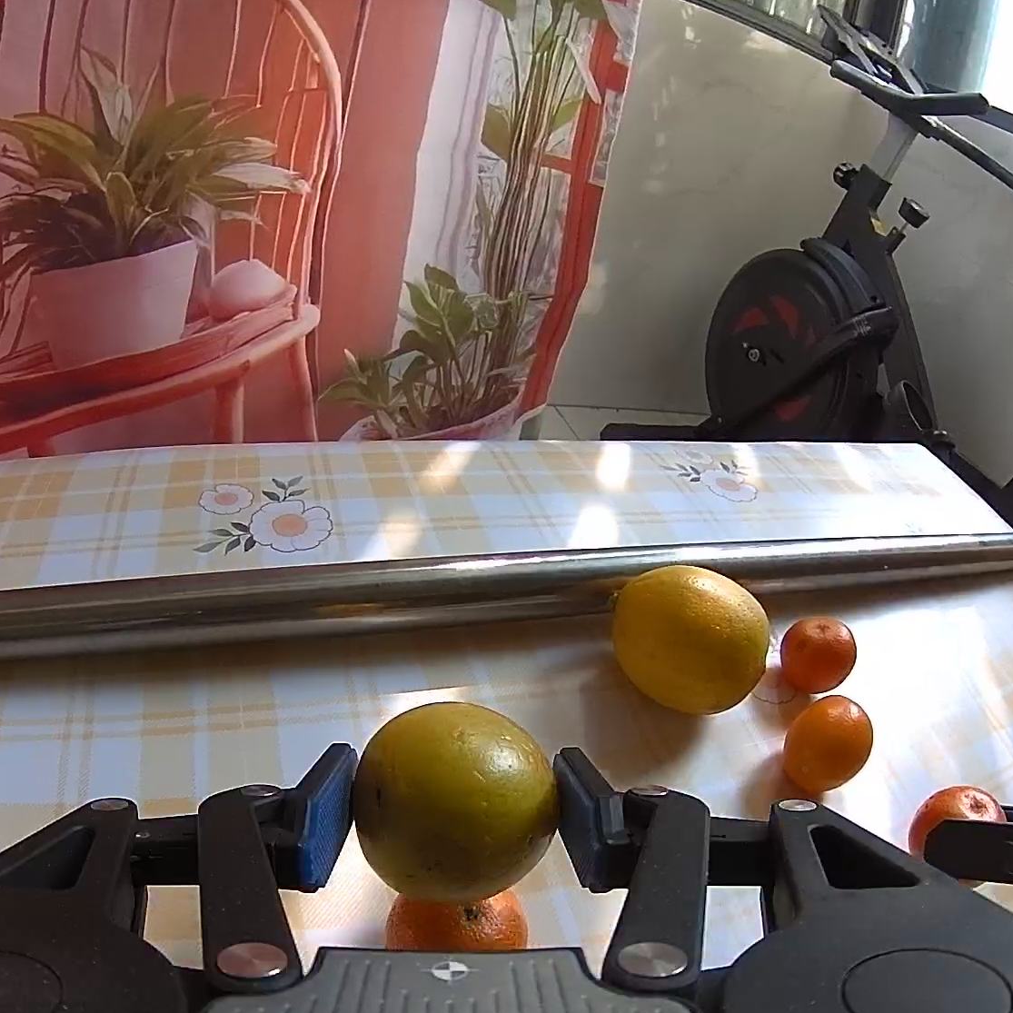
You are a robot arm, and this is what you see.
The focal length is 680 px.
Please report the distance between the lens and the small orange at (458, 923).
158 mm, roughly.

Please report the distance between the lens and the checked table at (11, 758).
198 mm, roughly.

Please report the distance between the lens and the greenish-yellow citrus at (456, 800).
122 mm, roughly.

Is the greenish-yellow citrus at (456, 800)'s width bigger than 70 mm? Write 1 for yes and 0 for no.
0

